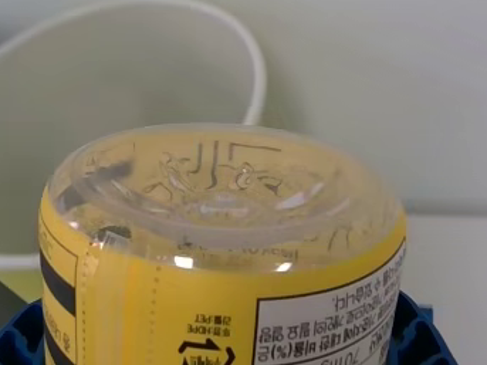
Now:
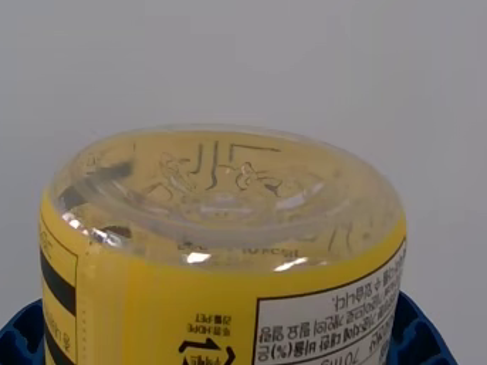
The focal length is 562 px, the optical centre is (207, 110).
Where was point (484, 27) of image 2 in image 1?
out of view
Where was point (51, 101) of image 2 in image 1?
out of view
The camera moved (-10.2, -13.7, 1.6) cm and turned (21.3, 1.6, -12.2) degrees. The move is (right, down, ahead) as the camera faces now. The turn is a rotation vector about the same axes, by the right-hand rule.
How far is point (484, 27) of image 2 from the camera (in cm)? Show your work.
Same point in image 1: out of view, so can't triangulate
Depth ≈ 28.8 cm
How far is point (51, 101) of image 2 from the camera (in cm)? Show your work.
Same point in image 1: out of view, so can't triangulate
Depth ≈ 34.6 cm
